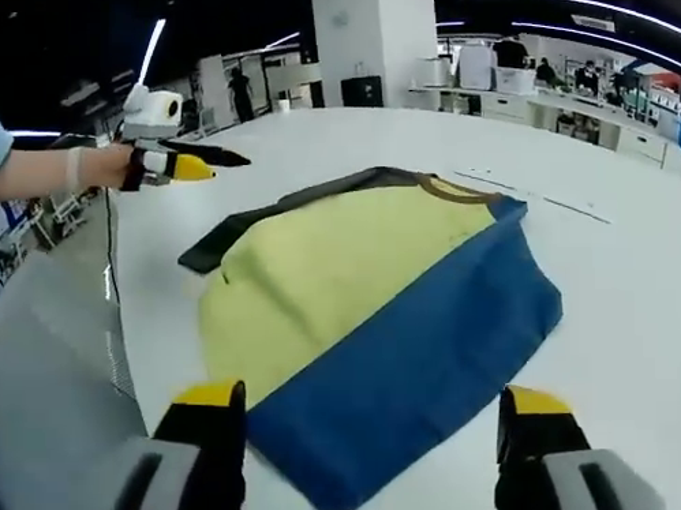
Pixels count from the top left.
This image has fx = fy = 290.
> Tell me the distance from the viewpoint to the surface at <300, 56>. Use cm.
300.4
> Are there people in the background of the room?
Yes, there are.
> what is distance of the spot located at <407, 353> to the camera
Use cm.
18.7
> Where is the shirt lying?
The shirt is lying on a white table.
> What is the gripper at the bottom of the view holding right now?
Nothing
> How far away from the viewer does the black sleeve located at <217, 242> sit in cm?
37.6
